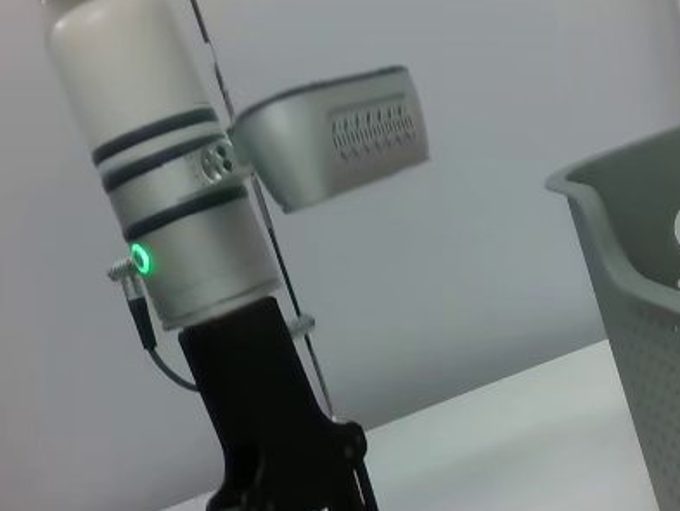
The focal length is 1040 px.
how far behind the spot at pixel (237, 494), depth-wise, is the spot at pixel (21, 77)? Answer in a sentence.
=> Taking the spot at pixel (237, 494) as the reference, the spot at pixel (21, 77) is farther away by 32.1 cm.
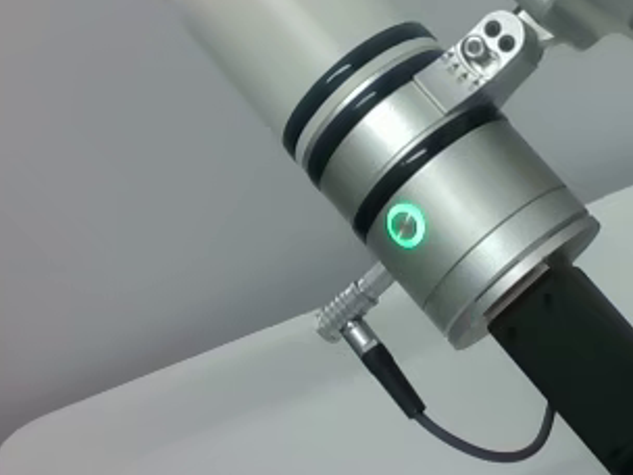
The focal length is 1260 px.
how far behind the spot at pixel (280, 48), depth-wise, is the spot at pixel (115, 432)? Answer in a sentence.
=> Taking the spot at pixel (280, 48) as the reference, the spot at pixel (115, 432) is farther away by 33.1 cm.
